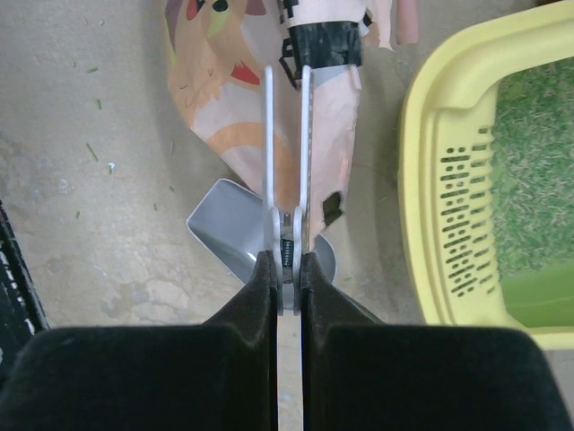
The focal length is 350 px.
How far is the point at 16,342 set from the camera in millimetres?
328

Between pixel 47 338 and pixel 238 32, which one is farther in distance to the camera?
pixel 238 32

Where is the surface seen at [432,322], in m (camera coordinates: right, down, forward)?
(0.117, 0.086, 0.294)

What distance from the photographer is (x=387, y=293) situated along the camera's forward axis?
0.378 meters

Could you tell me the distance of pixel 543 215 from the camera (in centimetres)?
37.0

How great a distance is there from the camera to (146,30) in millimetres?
285

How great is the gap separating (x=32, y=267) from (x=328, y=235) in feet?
0.909

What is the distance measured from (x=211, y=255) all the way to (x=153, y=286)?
0.064 metres

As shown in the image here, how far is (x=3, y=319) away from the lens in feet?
1.054

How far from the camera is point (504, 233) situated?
37.6cm

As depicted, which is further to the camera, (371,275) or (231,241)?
(371,275)

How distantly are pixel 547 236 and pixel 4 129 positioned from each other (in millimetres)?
533

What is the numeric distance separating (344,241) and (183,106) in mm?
205

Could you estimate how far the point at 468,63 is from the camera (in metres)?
0.235

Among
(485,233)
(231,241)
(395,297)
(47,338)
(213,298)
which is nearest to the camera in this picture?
(47,338)

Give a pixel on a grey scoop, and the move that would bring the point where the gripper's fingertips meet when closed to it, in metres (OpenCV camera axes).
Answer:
[224,229], offset (-0.060, -0.008, 0.165)

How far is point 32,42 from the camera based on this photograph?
0.276 metres

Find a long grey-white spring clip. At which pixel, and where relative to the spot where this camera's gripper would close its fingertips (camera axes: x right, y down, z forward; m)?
(269, 144), offset (-0.008, -0.047, -0.006)

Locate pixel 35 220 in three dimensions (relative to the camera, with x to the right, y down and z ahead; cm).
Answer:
(-22.9, 0.0, 30.9)
